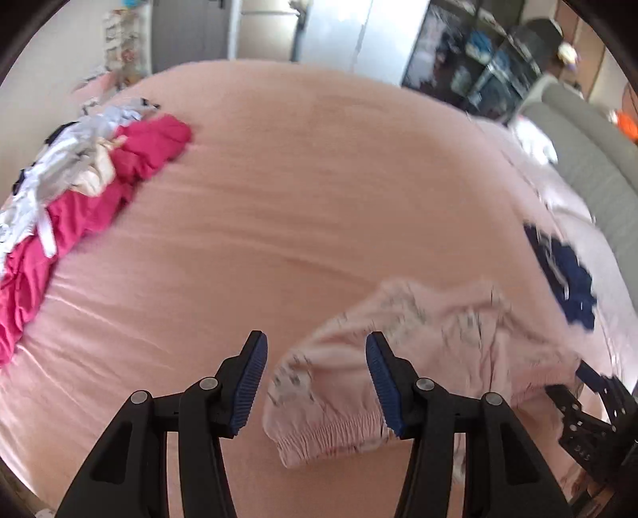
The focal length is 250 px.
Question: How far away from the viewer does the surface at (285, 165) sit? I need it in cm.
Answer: approx. 29.1 cm

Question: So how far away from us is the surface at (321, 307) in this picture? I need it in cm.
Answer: approx. 19.0 cm

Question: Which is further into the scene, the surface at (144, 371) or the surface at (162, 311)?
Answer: the surface at (162, 311)

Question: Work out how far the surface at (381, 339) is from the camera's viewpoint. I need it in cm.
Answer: approx. 10.3 cm

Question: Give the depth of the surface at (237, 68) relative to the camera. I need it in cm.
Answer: approx. 61.6 cm

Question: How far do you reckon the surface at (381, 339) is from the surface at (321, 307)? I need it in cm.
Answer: approx. 9.0 cm

